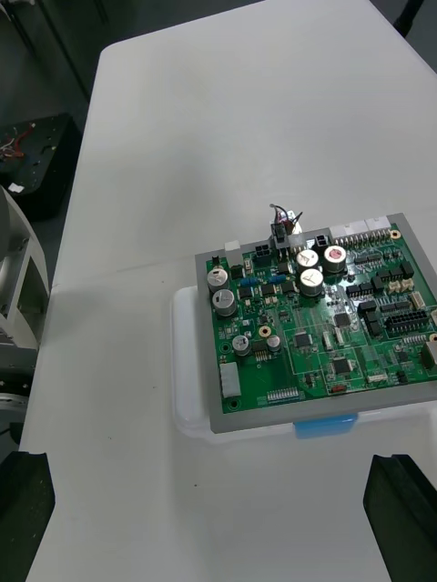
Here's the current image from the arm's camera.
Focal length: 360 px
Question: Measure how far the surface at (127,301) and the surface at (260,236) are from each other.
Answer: 0.211 m

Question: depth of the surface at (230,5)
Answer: 3.021 m

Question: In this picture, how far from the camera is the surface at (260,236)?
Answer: 0.518 m

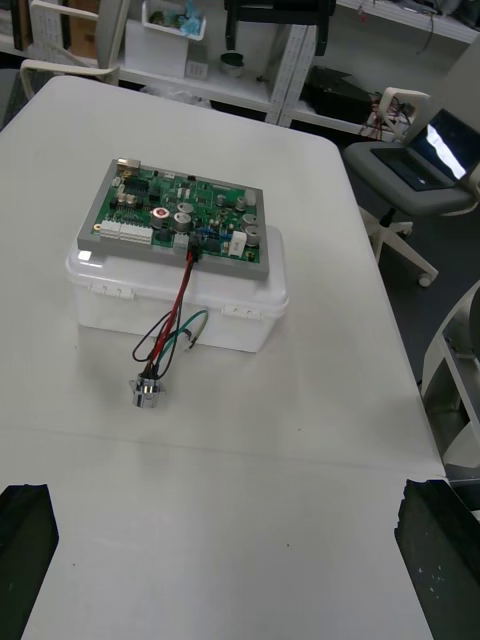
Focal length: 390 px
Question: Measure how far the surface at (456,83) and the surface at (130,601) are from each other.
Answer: 2.103 m

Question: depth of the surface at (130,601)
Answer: 0.319 m

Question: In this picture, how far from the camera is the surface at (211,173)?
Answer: 0.800 m

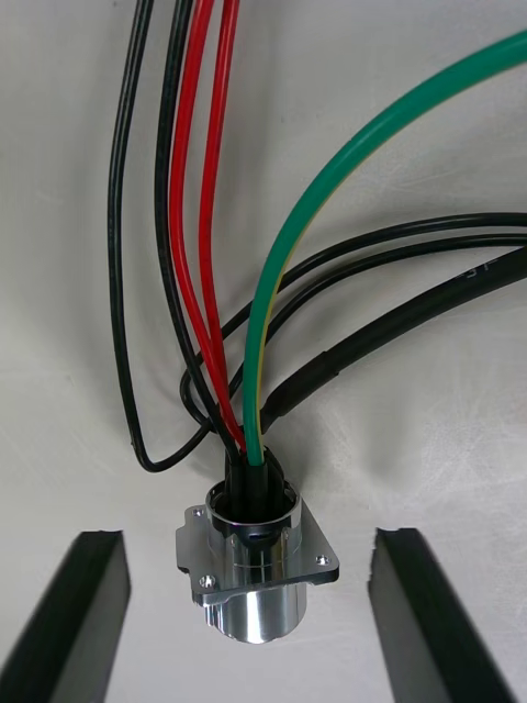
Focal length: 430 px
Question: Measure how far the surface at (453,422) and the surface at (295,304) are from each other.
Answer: 0.045 m

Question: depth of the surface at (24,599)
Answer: 0.157 m

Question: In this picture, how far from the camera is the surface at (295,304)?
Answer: 0.084 m

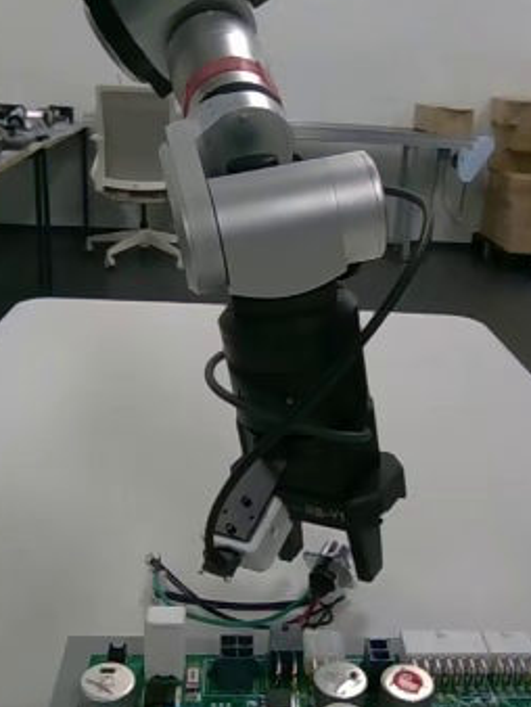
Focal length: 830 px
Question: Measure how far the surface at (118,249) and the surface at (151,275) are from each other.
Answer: 0.346 m

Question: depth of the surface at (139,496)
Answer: 0.696 m

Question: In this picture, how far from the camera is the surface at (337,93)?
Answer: 5.376 m

